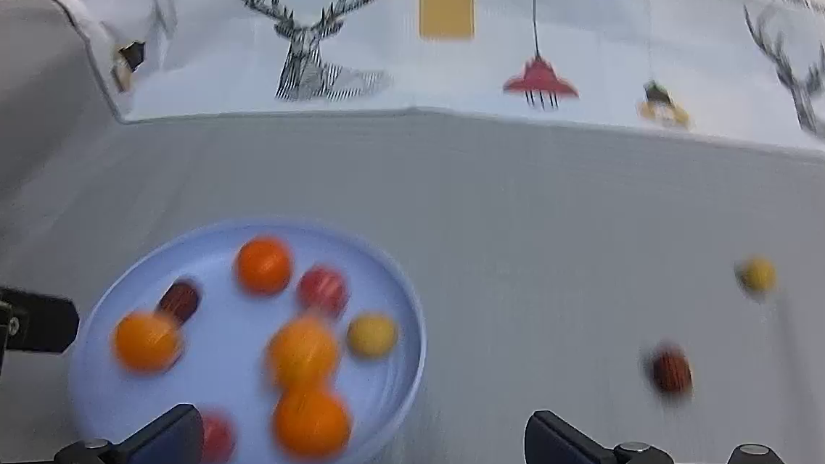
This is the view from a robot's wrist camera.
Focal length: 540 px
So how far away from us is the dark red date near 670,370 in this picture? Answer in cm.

About 27.3 centimetres.

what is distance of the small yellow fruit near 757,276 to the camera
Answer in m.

About 0.320 metres.

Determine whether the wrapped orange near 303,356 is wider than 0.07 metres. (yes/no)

No.

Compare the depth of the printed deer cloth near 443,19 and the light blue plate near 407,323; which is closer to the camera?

The light blue plate.

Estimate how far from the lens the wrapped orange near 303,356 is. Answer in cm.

About 27.0 centimetres.

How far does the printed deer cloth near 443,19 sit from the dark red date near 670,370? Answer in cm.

About 44.0 centimetres.

